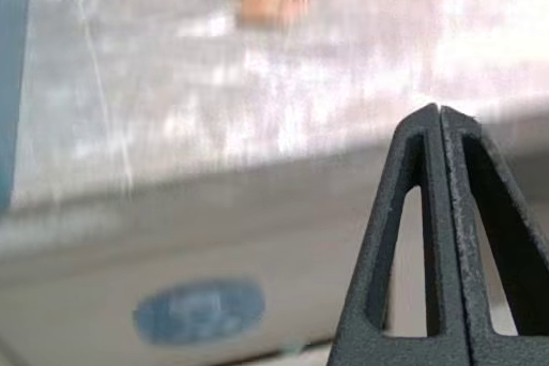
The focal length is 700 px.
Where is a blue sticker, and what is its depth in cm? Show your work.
Pixel: (204, 311)
Edges: (134, 324), (263, 301)
Size in the image = √((263 − 134)² + (324 − 301)²) = 131 px
Real size ≈ 9.9 cm
Distance from the camera = focal length × real size ÷ size in the image = 700 × 9.9 ÷ 131 = 52.9 cm
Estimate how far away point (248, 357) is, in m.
0.63
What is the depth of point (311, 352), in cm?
63.4
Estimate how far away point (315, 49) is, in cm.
46.1
